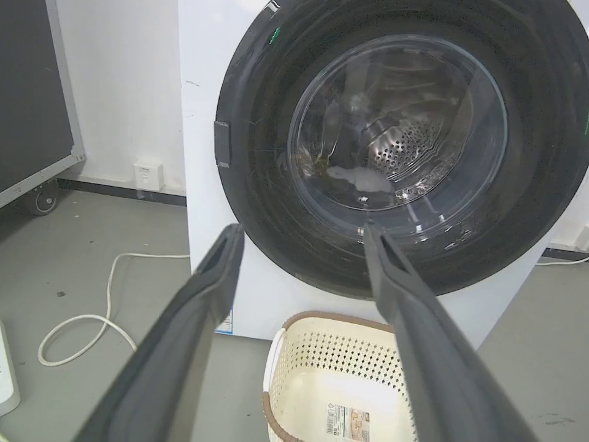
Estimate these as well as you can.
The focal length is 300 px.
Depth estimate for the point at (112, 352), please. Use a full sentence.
The camera depth at the point at (112, 352) is 64.7 centimetres.

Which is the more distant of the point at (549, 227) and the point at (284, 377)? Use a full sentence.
In terms of distance to the camera, between the point at (549, 227) and the point at (284, 377) the larger belongs to the point at (284, 377).

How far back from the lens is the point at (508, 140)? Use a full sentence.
The range from the camera to the point at (508, 140) is 37.9 centimetres.

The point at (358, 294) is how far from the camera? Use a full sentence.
In this image, the depth of the point at (358, 294) is roughly 51.2 centimetres.

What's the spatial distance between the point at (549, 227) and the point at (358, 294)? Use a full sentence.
The point at (549, 227) and the point at (358, 294) sit about 30.1 centimetres from each other.

